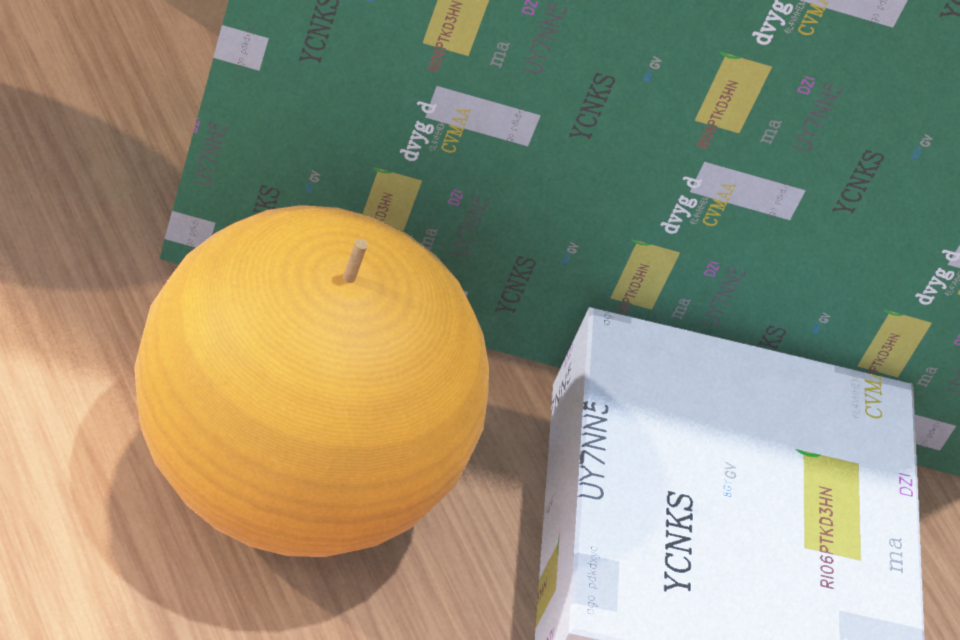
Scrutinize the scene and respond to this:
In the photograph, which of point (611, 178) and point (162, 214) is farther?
point (162, 214)

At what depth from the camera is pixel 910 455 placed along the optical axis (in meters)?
0.56

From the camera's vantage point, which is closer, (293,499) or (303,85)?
(293,499)

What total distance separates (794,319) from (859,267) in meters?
0.02

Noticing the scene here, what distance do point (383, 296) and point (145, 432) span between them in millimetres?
57

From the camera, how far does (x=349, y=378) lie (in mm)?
497

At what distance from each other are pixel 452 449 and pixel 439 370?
17 mm

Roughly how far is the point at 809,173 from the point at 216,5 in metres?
0.16

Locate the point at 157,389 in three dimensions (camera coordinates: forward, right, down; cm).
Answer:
(51.0, -6.2, 1.3)

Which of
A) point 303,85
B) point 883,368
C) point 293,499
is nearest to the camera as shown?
point 293,499

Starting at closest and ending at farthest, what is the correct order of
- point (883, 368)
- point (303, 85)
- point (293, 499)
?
1. point (293, 499)
2. point (303, 85)
3. point (883, 368)

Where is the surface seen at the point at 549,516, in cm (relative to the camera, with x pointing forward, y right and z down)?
(55.8, 1.5, 4.2)

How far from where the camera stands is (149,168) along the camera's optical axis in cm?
59.8

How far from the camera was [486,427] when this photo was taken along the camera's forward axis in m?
0.58

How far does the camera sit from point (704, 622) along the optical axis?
52.2cm

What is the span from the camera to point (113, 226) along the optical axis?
1.919 feet

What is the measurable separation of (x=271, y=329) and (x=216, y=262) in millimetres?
22

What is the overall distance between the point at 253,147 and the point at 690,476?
114 millimetres

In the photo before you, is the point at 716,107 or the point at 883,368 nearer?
the point at 716,107

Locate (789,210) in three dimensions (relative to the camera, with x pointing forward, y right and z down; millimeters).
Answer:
(547, 64, -23)

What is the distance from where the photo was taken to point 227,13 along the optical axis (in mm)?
525

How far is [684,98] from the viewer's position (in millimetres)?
527

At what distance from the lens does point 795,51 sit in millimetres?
514
